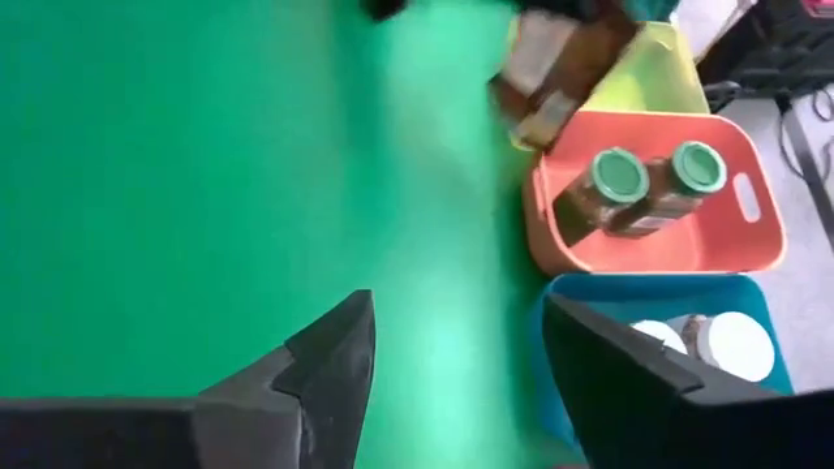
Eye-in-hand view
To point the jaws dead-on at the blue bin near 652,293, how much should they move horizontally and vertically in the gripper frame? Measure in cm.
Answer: 18.9 right / 11.8 down
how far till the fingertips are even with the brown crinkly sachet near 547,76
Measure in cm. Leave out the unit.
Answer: 17.5
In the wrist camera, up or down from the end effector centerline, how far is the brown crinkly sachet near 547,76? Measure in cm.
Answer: 5.8 up
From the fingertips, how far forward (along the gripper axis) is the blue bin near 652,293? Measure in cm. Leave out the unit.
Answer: 22.9
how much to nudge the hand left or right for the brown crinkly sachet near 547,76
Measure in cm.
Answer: 6.5 right
